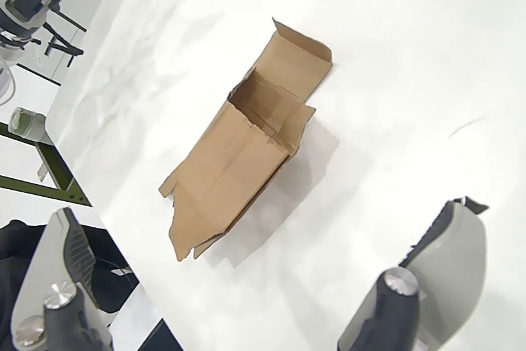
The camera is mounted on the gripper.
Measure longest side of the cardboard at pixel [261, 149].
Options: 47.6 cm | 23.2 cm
23.2 cm
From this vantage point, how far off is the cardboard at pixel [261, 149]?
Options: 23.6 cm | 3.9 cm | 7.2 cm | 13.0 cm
23.6 cm
